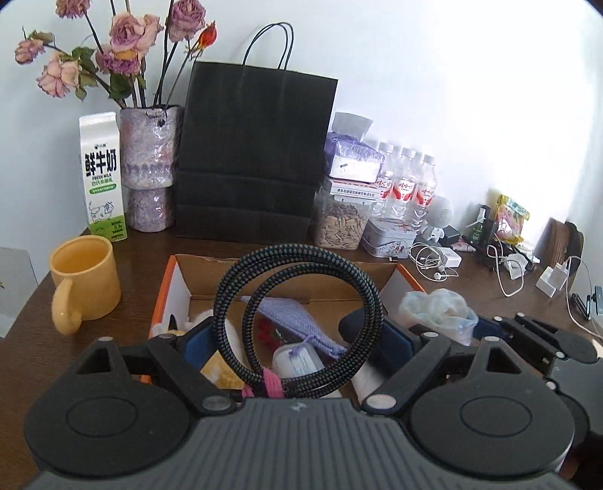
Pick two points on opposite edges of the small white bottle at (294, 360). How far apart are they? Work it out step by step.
Actual span: about 4.3 cm
Edge pixels: (272, 363), (319, 357)
Apparent span = sqrt((319 - 272)^2 + (363 - 357)^2) = 47 px
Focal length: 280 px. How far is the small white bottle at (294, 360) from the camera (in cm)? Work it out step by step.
Distance from the camera = focal length * actual span / apparent span = 280 * 4.3 / 47 = 25.6 cm
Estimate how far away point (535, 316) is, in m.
0.484
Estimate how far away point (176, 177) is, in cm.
46.6
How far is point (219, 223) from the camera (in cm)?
51.8
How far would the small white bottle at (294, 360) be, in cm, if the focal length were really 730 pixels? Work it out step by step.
Distance from the camera = focal length * actual span / apparent span = 730 * 4.3 / 47 = 66.8 cm
